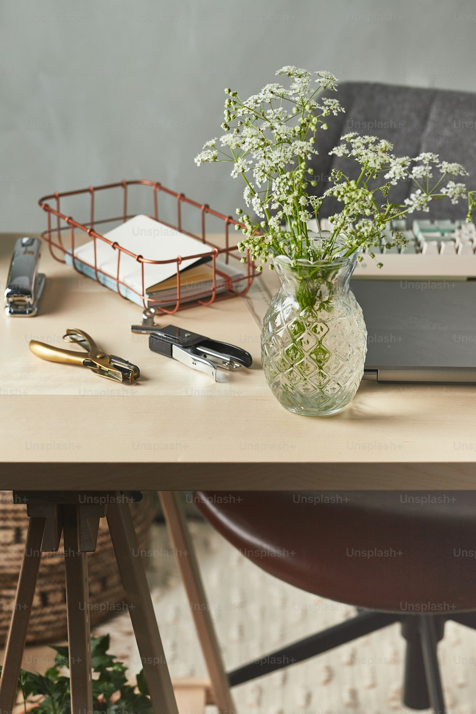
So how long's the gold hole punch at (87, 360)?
0.13 metres
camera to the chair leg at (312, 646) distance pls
1.58 metres
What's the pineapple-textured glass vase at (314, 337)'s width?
0.11 metres
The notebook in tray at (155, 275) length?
0.23 metres
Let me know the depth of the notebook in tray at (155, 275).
1.35 metres
